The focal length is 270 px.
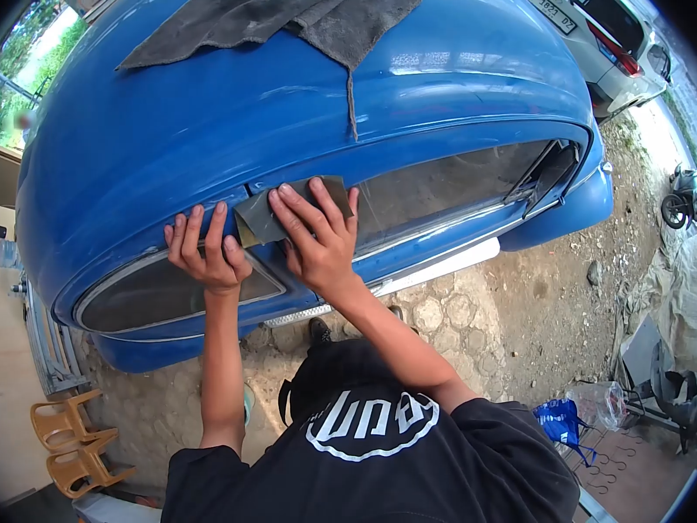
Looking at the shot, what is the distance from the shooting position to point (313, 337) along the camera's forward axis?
1409 millimetres

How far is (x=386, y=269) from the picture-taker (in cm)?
64.3

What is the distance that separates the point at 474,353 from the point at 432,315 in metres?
0.384

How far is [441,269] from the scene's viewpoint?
1.287 metres

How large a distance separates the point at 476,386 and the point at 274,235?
63.91 inches

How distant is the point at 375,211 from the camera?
1766 millimetres

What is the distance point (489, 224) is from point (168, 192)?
72.0 cm

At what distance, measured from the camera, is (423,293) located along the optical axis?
146.7 cm

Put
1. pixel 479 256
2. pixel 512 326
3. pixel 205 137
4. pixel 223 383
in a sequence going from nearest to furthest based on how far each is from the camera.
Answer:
1. pixel 205 137
2. pixel 223 383
3. pixel 479 256
4. pixel 512 326

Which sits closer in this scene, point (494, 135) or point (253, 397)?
point (494, 135)

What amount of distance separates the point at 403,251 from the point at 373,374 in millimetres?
298

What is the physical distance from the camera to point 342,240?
1.004ft

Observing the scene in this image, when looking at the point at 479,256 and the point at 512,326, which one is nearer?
the point at 479,256

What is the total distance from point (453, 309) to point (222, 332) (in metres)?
1.384

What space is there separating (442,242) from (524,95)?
43.5 cm

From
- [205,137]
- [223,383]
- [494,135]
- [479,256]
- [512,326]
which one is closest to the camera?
[205,137]

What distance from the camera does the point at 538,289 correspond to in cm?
150.6

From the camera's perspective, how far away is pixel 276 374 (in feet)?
4.605

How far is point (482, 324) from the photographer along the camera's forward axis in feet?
4.729

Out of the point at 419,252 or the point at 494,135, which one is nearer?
the point at 494,135

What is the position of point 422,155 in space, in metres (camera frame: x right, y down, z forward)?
(0.083, -0.118, 0.274)

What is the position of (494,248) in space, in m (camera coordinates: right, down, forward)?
(0.791, -0.075, 1.298)

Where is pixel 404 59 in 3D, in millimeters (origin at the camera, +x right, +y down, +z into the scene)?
(58, -204, 209)
